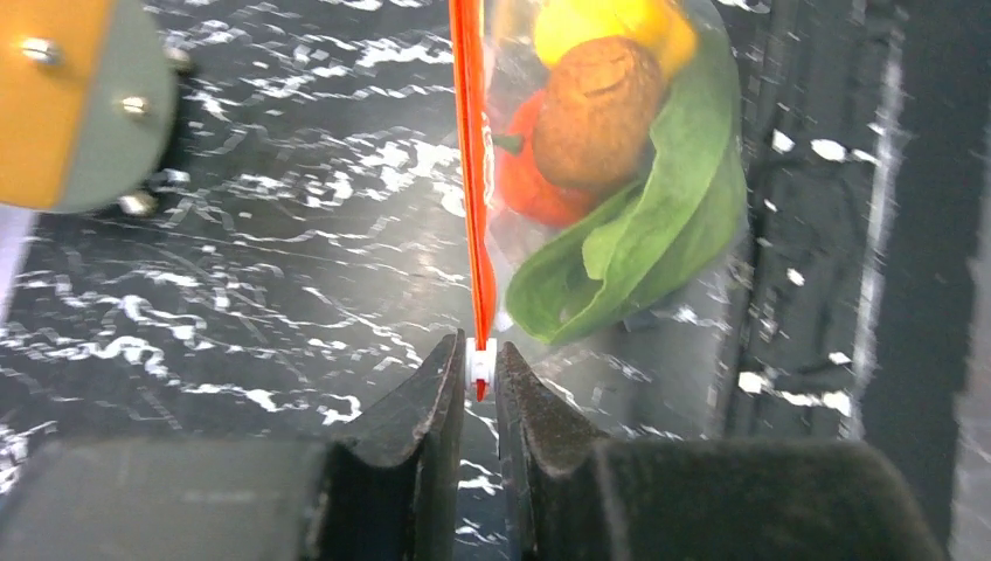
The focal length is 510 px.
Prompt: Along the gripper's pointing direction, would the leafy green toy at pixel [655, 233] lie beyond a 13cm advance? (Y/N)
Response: N.

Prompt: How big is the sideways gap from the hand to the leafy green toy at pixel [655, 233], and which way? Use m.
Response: 0.070m to the right.

